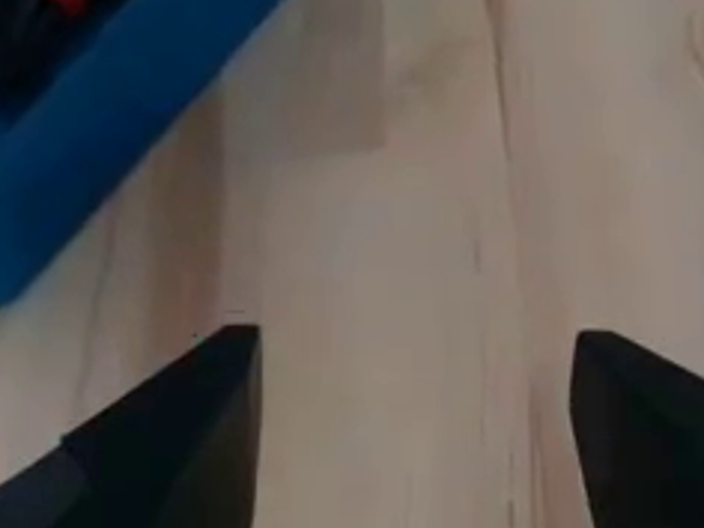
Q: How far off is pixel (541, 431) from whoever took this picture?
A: Around 31 cm.
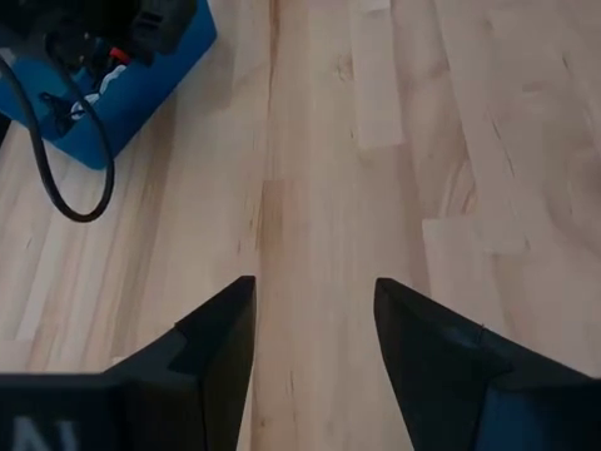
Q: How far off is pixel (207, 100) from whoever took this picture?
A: Around 47 cm.
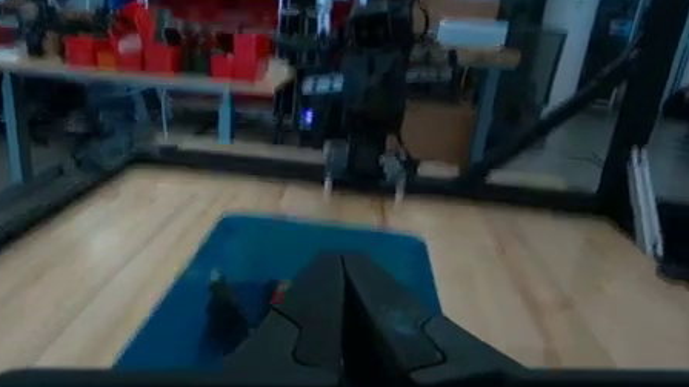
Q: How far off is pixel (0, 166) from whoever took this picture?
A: Around 330 cm.
